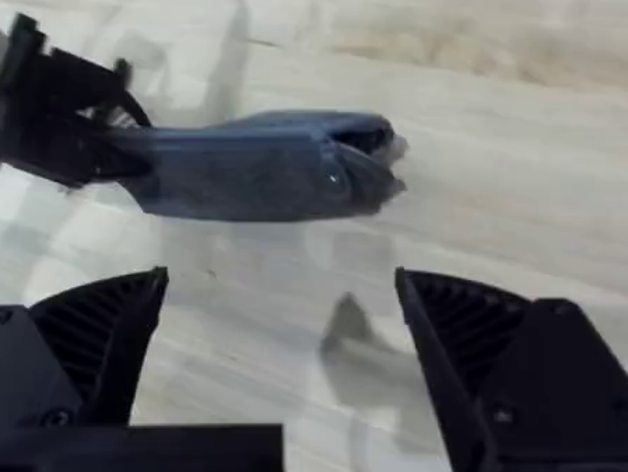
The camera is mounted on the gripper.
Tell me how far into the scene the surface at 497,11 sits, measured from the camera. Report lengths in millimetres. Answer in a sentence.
It's about 415 millimeters away.
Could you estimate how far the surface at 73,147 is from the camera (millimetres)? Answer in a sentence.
Its depth is about 354 millimeters.
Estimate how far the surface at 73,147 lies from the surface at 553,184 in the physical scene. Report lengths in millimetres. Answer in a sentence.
It comes to 348 millimeters.
